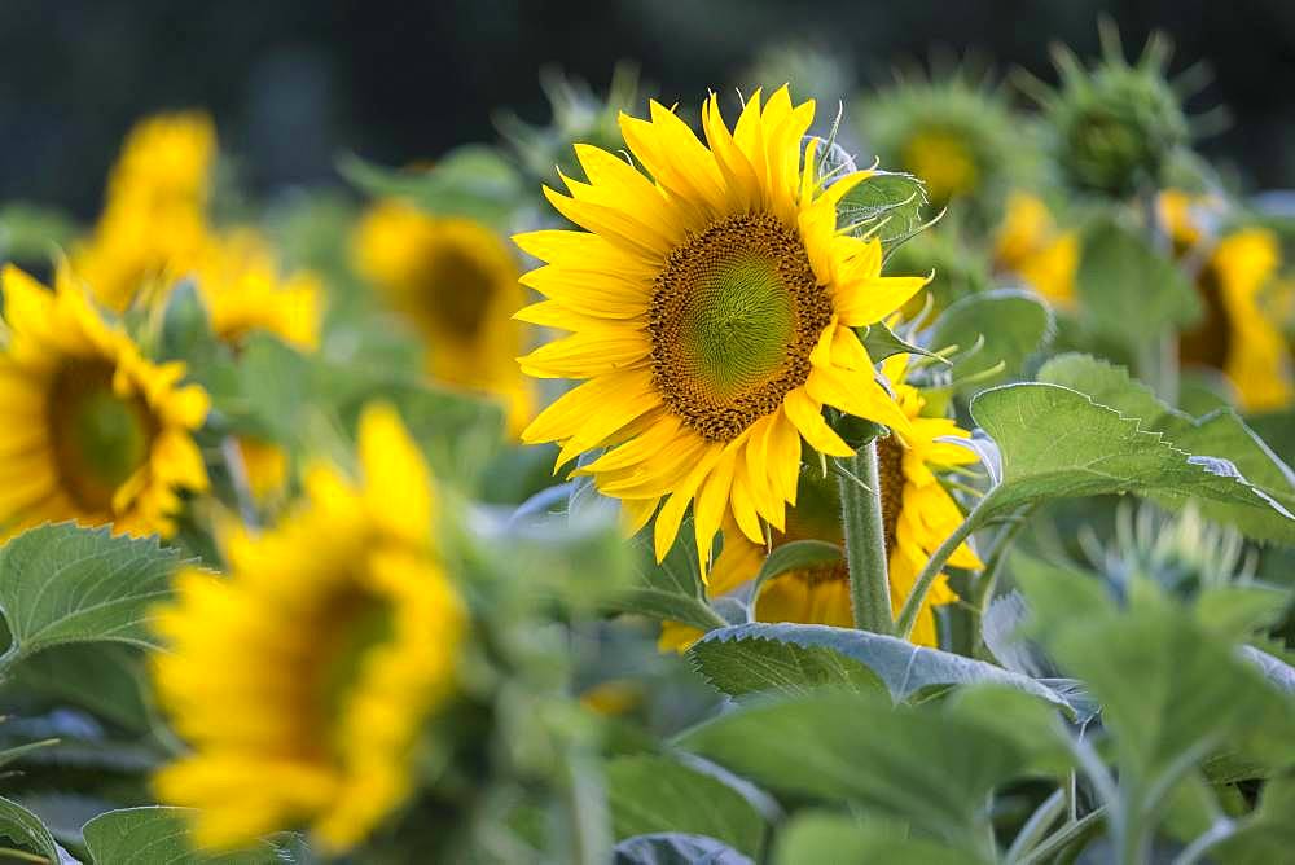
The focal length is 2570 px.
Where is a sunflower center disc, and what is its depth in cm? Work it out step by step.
Position in the image: (734, 323)
Edge pixels: (701, 434), (768, 214)
Span in the image = √((768 - 701)² + (434 - 214)²) = 230 px
Physical span ≈ 9.6 cm
Depth = focal length · physical span / span in the image = 2570 · 9.6 / 230 = 107.3 cm
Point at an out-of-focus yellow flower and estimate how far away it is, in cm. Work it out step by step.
Position in the image: (312, 655)
Edge pixels: (231, 846), (405, 434)
Span in the image = √((405 - 231)² + (846 - 434)²) = 447 px
Physical span ≈ 13.8 cm
Depth = focal length · physical span / span in the image = 2570 · 13.8 / 447 = 79.3 cm
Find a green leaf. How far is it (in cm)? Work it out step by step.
Position in the image: (838, 662)
Edge pixels: (688, 651), (1063, 701)
Span in the image = √((1063 - 688)² + (701 - 651)²) = 378 px
Physical span ≈ 14.4 cm
Depth = focal length · physical span / span in the image = 2570 · 14.4 / 378 = 97.9 cm
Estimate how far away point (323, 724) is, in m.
0.804
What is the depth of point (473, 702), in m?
0.773
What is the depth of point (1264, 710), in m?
0.802
